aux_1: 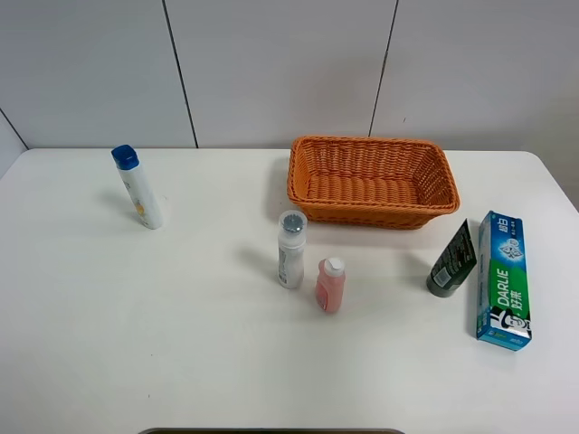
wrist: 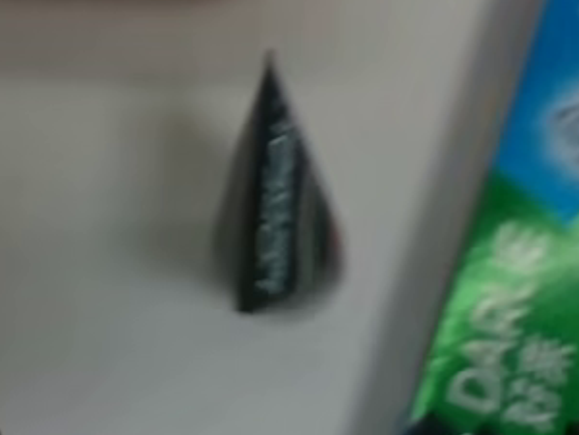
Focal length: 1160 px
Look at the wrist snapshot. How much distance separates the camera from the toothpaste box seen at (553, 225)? 39.6 cm.
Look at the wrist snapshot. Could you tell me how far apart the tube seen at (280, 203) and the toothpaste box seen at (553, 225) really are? 10.6 cm.
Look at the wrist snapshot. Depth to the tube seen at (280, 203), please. 34.2 cm.
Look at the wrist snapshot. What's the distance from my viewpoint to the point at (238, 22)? 46.5 cm.
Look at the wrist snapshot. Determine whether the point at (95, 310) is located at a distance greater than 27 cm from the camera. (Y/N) Y.
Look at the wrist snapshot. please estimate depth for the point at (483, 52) 45.6 cm.
